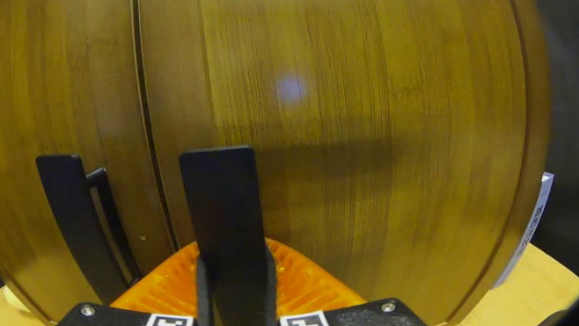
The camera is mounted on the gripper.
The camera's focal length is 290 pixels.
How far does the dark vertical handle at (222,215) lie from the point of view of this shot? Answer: around 0.115 m
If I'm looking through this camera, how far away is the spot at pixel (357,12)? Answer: around 0.130 m
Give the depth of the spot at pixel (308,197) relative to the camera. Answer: around 0.161 m
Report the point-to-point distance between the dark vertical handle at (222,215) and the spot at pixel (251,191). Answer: around 0.017 m
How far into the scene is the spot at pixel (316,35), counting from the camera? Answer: around 0.132 m
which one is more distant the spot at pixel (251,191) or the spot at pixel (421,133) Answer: the spot at pixel (421,133)
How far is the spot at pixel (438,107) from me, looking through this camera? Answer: around 0.154 m
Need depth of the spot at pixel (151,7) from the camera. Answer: around 0.114 m
